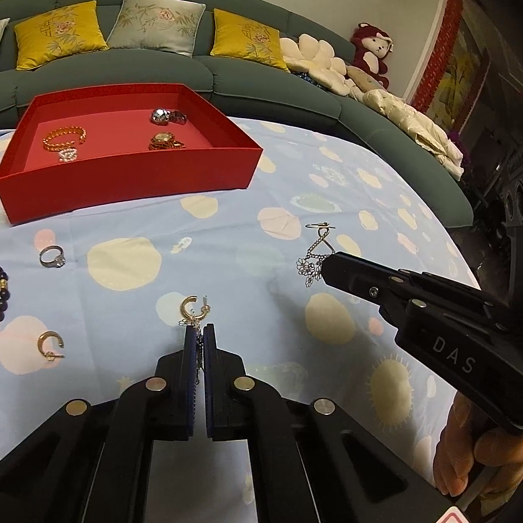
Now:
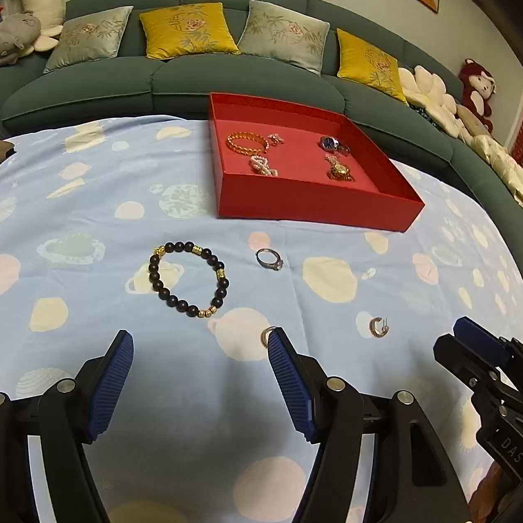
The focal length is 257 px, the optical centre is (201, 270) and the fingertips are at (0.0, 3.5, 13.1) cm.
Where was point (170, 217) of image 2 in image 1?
out of view
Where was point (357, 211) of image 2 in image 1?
[170, 176]
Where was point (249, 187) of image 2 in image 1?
[29, 184]
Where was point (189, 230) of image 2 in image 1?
out of view
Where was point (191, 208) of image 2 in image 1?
out of view
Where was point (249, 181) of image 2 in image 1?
[27, 178]
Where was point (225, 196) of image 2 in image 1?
[6, 202]
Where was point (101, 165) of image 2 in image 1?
out of view
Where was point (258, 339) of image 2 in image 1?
[36, 347]
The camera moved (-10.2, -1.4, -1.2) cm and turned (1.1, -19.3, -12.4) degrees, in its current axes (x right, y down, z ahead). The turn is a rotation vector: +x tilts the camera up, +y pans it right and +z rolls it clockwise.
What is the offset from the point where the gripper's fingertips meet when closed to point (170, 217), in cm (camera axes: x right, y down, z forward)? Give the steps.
In image 1: out of view, so can't triangulate
Depth by eye ≈ 23.1 cm
Right of the camera = (x − centre x) × depth / focal length = (170 − 201) × 23.1 / 257 = -2.8 cm
Down from the camera = (y − centre y) × depth / focal length = (217 − 270) × 23.1 / 257 = -4.8 cm
Offset = (right, down, depth) − fingertips = (-2.8, -4.8, 23.1) − (0.0, 3.5, 13.1) = (-2.8, -8.3, 10.0) cm
Would closing now pinch that exact spot? no
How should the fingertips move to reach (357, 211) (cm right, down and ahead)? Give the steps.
In image 1: (170, 176)
Lens distortion: too large to triangulate
Depth by eye ≈ 21.8 cm
Right of the camera ≈ 15.7 cm
Down from the camera ≈ -5.9 cm
Offset = (right, down, depth) − fingertips = (15.7, -5.9, 21.8) − (0.0, 3.5, 13.1) = (15.7, -9.4, 8.7) cm
Would closing now pinch that exact spot? no
